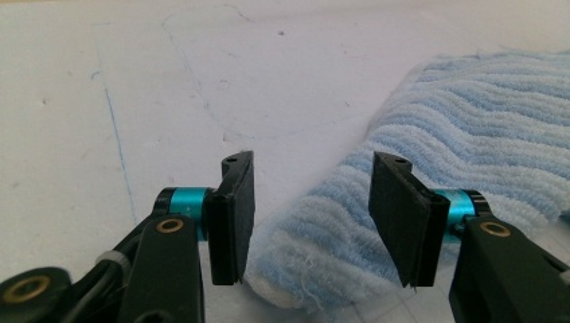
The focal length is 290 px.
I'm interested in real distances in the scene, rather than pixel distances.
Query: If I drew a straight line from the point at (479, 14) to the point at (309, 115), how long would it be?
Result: Approximately 31.7 cm.
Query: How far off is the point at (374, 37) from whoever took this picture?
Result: It's roughly 27.9 cm from the lens.
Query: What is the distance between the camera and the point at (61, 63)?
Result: Approximately 19.4 cm.
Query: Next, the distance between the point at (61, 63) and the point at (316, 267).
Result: 21.2 cm
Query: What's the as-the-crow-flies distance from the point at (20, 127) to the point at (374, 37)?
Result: 27.8 cm
